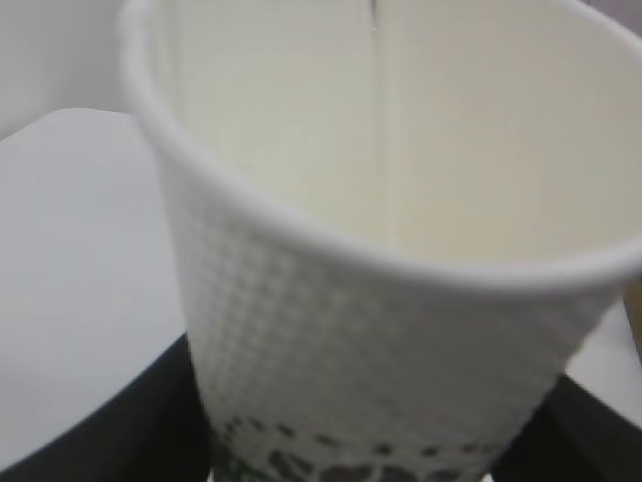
For this image, determine the depth of the spot at pixel (406, 437).
A) 34.2 cm
B) 7.1 cm
C) 15.6 cm
Answer: B
I'm checking: the spot at pixel (444, 216) further than 5.8 cm from the camera?
A) No
B) Yes
Answer: B
Guess how far the spot at pixel (158, 242) is from the lens.
A) 44.7 cm
B) 22.0 cm
Answer: A
Would you say the spot at pixel (398, 429) is behind the spot at pixel (53, 431), depth-wise, from the camera's view?
A) No
B) Yes
Answer: A
